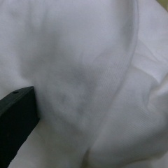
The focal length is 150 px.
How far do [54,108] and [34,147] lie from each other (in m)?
0.025

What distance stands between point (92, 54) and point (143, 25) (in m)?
0.056

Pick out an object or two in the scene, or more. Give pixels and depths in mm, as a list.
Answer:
- white cloth [84, 70]: 72 mm

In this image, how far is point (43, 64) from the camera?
0.082m

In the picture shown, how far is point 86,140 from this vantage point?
0.077 meters

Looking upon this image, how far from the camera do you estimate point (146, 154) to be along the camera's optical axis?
82 millimetres

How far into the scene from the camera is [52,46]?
7.9cm

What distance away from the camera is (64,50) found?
7.6 cm

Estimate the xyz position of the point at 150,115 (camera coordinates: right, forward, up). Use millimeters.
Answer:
(34, 75, -16)

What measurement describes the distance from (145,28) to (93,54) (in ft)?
0.182

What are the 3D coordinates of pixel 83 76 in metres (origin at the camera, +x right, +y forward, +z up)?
(0.000, 0.073, 0.004)

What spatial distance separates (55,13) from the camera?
0.077m

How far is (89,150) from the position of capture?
0.255 ft

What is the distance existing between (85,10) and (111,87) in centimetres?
4.1

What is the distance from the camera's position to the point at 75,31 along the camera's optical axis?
7.5cm
